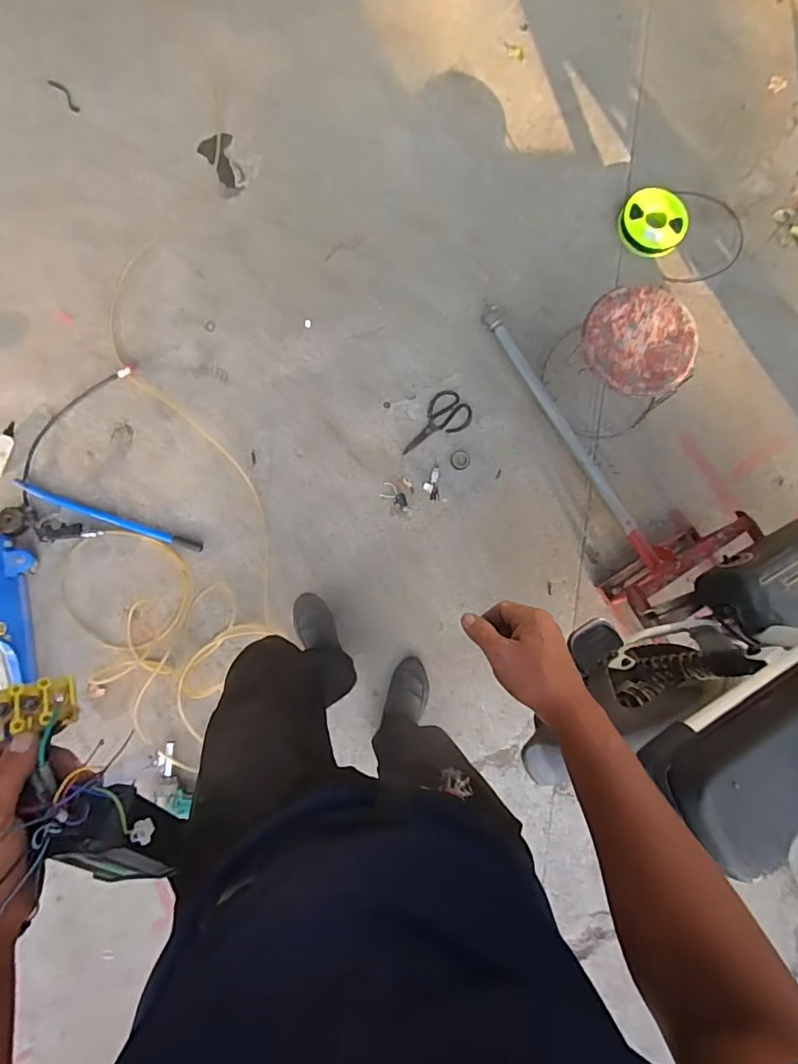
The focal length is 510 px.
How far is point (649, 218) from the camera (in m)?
1.409
